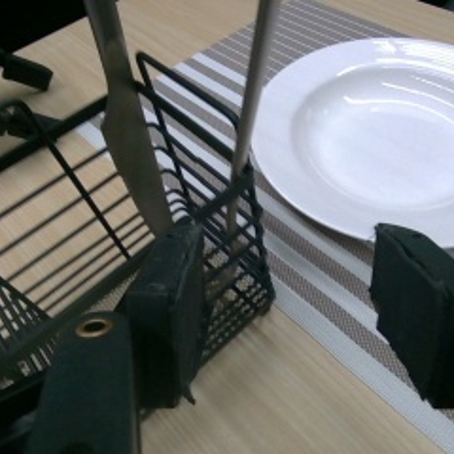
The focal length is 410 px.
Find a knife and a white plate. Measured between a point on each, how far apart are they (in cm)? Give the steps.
Knife: pixel (123, 127), depth ≈ 18.0 cm
White plate: pixel (411, 137), depth ≈ 31.4 cm
Difference in the image plane ≈ 18.0 cm
Depth difference = 31.4 − 18.0 = 13.4 cm
Distance = √(difference in the image plane² + depth difference²) = √(18.0² + 13.4²) = 22.4 cm
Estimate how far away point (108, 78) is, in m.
0.166
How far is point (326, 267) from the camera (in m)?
0.263
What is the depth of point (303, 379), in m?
0.225
